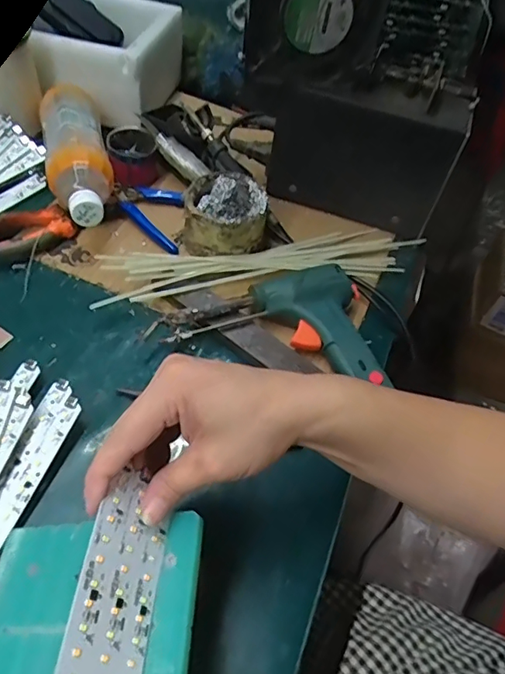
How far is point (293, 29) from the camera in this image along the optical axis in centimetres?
45.0

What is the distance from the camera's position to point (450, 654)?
0.451m

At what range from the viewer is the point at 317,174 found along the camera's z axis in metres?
0.563

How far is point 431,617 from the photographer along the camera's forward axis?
494 millimetres

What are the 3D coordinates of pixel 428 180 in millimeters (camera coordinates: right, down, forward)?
(180, -159, 528)

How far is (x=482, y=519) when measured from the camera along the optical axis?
34.3 cm

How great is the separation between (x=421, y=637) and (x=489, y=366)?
2.978ft

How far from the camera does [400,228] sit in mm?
574

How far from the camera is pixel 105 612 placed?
253 millimetres

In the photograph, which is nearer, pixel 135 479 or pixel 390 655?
pixel 135 479

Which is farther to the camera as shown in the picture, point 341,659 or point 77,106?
point 77,106

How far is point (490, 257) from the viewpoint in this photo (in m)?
1.231

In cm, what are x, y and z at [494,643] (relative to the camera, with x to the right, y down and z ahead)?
(22.0, 27.9, 47.1)

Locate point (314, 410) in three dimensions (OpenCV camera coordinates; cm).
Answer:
(3.4, 4.1, 28.6)

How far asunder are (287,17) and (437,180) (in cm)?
21.2

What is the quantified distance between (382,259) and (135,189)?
0.910 ft

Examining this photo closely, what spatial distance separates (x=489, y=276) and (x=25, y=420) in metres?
1.104

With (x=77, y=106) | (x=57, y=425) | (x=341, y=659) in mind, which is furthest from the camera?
(x=77, y=106)

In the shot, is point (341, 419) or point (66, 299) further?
point (66, 299)

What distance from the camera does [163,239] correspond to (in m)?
0.533

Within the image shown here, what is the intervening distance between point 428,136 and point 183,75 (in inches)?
15.07

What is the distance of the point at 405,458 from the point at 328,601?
25.2cm

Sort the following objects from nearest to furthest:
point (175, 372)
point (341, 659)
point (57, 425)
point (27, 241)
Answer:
point (175, 372) → point (57, 425) → point (341, 659) → point (27, 241)
